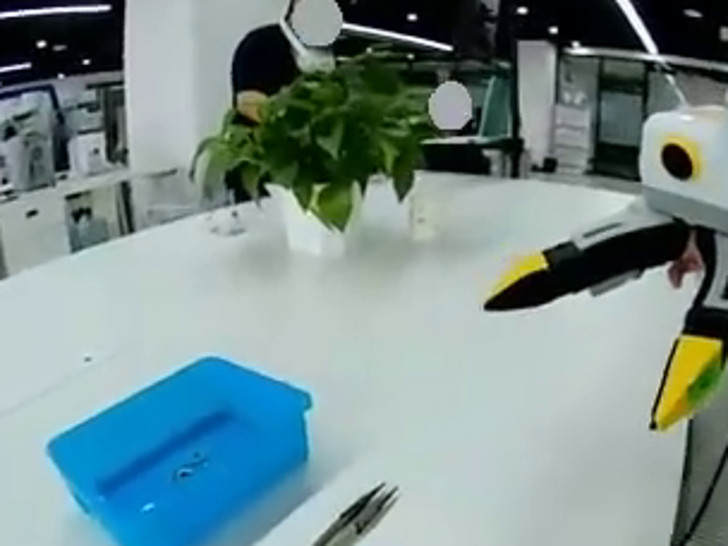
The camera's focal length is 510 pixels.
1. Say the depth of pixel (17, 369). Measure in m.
About 0.501 m
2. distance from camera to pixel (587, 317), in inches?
About 23.5 in
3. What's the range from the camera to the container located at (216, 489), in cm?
About 28.3 cm
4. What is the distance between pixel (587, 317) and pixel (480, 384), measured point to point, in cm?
About 23.4 cm
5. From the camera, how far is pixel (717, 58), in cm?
About 453.2 cm
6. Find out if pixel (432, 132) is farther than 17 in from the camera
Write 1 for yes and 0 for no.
1
